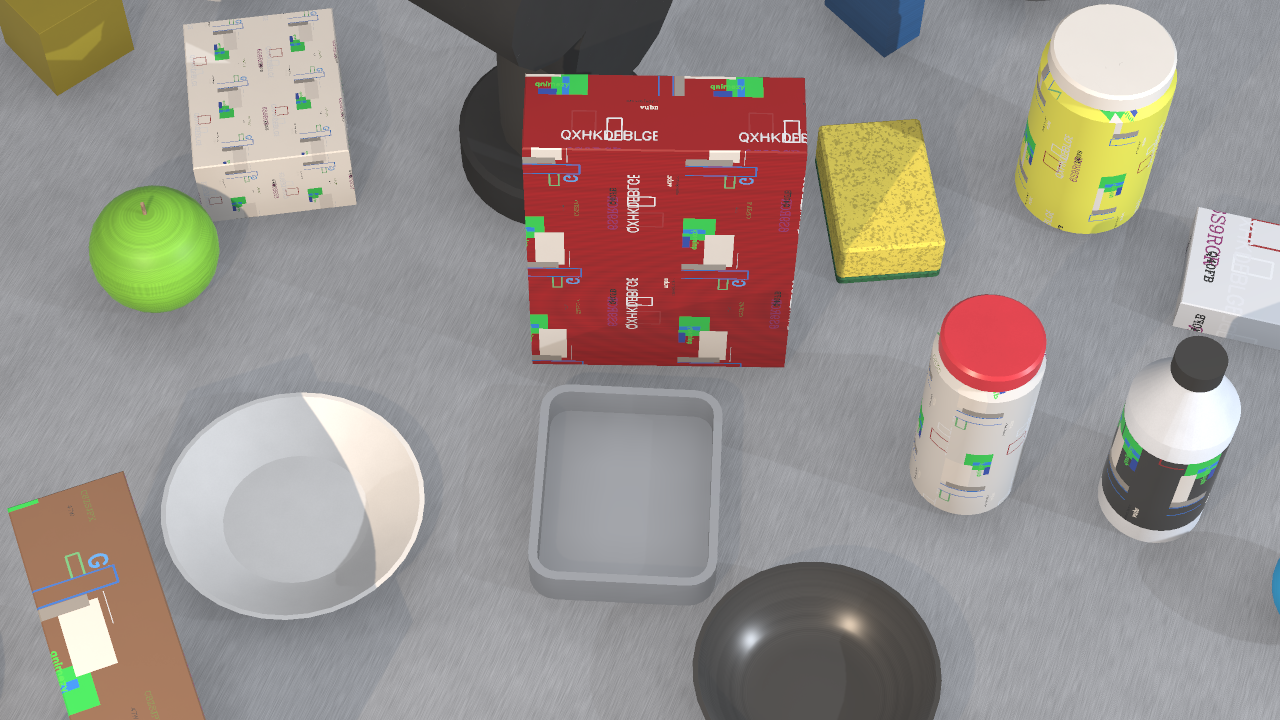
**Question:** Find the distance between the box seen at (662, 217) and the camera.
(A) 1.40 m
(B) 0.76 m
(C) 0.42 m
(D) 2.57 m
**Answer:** (A)

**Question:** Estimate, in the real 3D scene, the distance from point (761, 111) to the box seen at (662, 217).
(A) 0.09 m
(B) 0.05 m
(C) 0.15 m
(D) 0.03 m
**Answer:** (A)

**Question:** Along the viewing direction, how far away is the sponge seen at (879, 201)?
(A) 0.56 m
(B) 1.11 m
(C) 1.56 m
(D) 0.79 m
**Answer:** (C)

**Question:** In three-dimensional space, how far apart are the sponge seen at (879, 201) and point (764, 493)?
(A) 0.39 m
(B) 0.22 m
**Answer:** (B)

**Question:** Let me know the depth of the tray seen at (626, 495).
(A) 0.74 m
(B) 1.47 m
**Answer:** (B)

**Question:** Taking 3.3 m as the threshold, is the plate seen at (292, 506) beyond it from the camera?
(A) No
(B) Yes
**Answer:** (A)

